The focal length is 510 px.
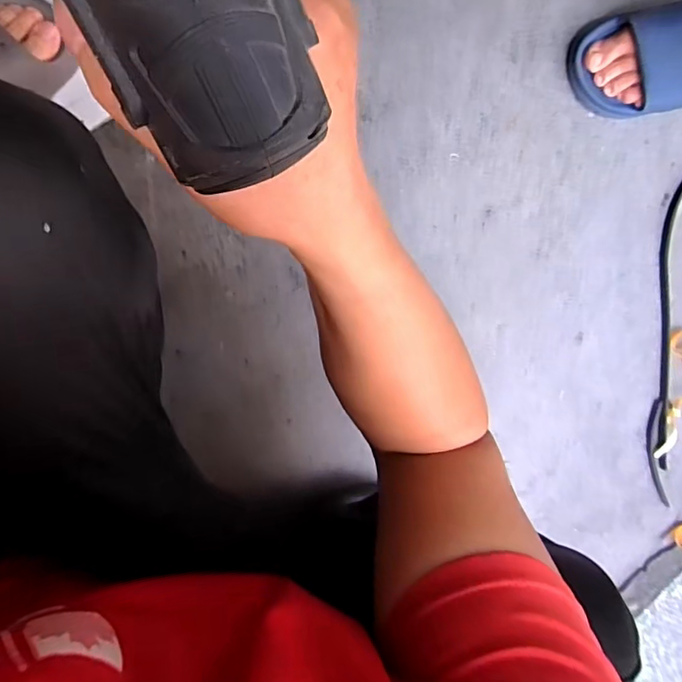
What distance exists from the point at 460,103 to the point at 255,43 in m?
0.581

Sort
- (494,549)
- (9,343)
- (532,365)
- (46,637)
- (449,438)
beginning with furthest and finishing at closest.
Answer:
(532,365)
(449,438)
(494,549)
(9,343)
(46,637)

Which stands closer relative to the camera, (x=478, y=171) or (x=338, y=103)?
(x=338, y=103)

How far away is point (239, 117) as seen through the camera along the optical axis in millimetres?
113

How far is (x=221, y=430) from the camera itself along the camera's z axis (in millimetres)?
683

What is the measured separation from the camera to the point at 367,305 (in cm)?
24.0

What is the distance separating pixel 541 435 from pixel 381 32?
0.588m

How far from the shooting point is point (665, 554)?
0.863m

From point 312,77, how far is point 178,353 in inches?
22.50

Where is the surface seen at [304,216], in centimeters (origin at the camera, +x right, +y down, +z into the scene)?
(-1.4, -4.7, 19.1)

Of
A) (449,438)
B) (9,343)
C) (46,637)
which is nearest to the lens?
(46,637)

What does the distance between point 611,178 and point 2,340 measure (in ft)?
2.260

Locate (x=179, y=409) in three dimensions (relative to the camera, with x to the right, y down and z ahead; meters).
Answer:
(-0.209, 0.088, 0.667)

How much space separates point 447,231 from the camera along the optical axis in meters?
0.655

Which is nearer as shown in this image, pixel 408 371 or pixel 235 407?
pixel 408 371

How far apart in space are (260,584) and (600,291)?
605mm

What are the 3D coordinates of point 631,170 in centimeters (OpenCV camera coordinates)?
(38.1, -22.5, 65.5)

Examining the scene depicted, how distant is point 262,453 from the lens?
2.280 feet

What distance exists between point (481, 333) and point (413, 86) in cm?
33.0

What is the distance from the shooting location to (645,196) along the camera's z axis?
67.0 cm

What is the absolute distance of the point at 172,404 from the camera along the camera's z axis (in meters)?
0.664

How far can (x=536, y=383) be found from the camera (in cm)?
73.7
